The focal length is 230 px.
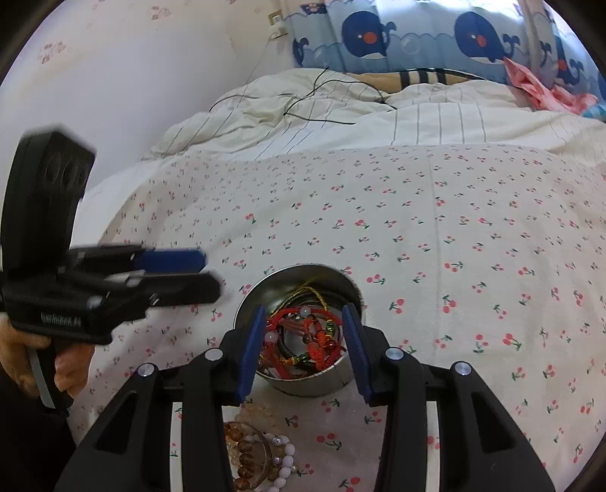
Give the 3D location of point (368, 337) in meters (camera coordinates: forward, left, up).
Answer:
(0.091, -0.027, -0.035)

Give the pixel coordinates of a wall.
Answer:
(113,94)

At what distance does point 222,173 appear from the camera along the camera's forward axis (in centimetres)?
55.0

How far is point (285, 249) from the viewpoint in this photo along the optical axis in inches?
10.80

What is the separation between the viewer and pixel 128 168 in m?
0.520

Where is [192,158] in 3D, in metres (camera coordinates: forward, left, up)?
(0.524, 0.290, 0.251)

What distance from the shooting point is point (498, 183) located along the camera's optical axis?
0.235m

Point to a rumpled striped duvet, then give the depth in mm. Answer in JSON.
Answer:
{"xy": [340, 113], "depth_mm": 607}

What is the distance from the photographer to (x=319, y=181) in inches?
14.25

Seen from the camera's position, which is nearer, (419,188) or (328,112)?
(419,188)

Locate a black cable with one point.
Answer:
[311, 93]

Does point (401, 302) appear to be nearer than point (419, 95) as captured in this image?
Yes

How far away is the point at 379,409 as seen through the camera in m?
0.129

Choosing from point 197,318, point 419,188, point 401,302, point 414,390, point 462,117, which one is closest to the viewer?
point 414,390

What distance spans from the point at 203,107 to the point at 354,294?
0.994m

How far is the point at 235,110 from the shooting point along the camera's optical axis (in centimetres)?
67.4

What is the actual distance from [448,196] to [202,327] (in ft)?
1.103

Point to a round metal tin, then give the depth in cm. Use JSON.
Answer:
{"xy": [299, 384], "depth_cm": 12.9}

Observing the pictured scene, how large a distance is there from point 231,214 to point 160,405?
33.3 cm

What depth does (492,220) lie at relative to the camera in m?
0.201

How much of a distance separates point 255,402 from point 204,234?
0.874ft
